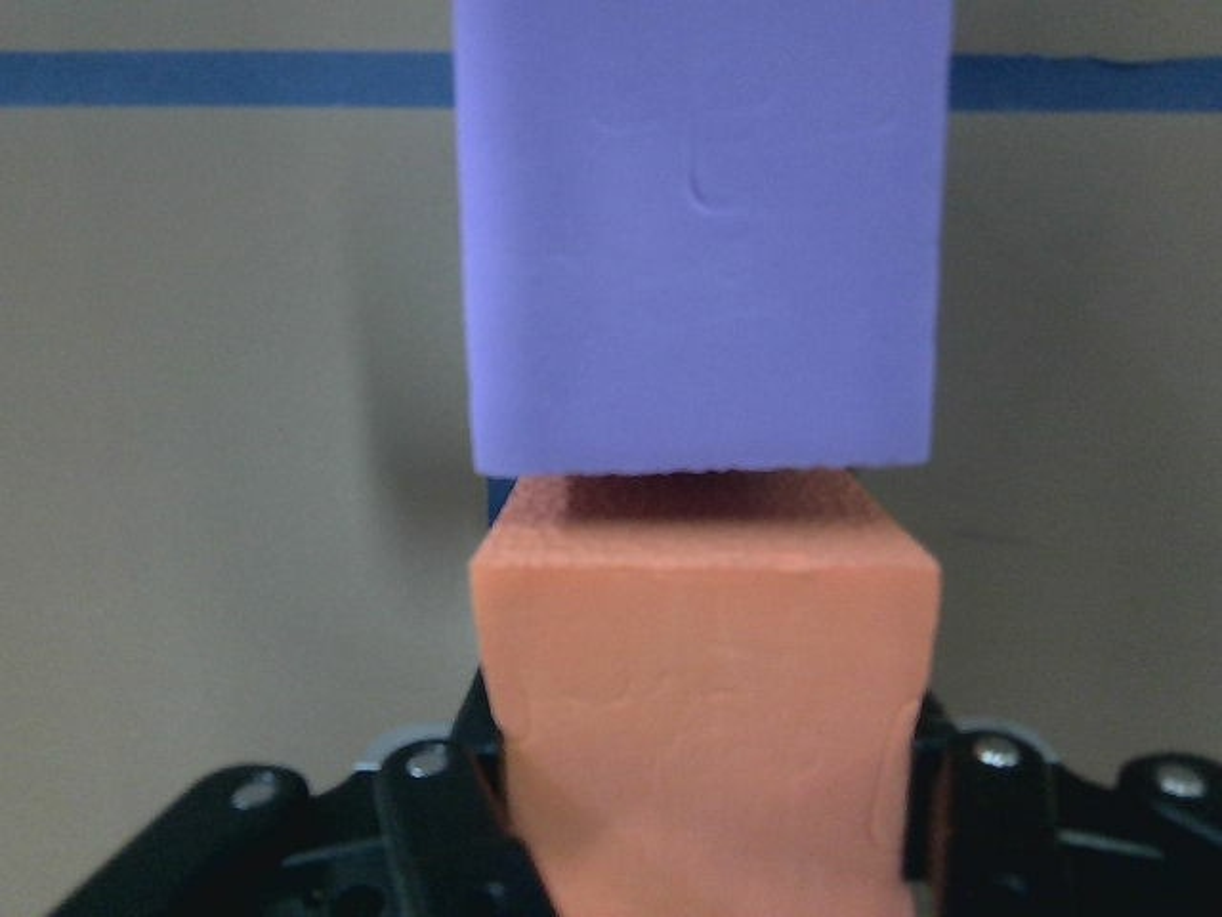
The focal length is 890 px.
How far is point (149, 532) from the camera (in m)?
0.181
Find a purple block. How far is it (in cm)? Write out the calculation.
Location: (701, 180)
Edges: (463, 237), (938, 237)
Size in pixels = 938 − 463 = 475 px
Actual size ≈ 5.4 cm
Distance = focal length × actual size / size in pixels = 890 × 5.4 / 475 = 10.1 cm
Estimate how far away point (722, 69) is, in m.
0.098
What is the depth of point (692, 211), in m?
0.100
